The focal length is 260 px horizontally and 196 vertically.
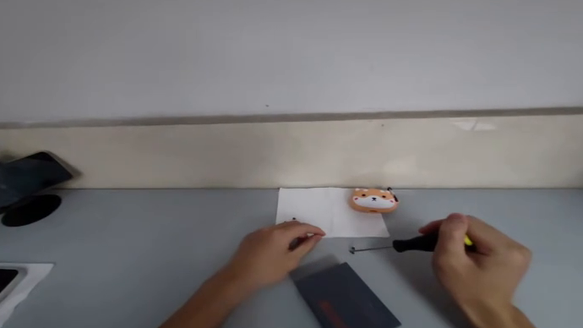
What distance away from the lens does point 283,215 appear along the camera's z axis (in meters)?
0.43

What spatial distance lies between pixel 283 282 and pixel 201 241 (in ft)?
0.51

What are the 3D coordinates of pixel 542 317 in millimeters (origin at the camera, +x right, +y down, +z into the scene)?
(380, 309, 414)

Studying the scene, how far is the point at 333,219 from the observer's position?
1.351ft

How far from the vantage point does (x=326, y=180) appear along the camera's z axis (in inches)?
17.64

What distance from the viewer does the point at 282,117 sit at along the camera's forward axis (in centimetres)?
37.8

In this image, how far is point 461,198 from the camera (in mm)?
450

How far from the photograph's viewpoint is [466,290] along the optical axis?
24.7cm

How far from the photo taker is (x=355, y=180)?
17.64 inches

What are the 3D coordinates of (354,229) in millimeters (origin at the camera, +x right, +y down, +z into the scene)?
(93, 129, 397)

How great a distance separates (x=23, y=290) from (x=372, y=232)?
49.1cm

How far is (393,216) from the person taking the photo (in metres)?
0.42

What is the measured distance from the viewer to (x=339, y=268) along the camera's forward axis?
33.8 cm

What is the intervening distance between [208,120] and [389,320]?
0.39 metres

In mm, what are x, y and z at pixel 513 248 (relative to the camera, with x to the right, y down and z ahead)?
(196, 99, 241)
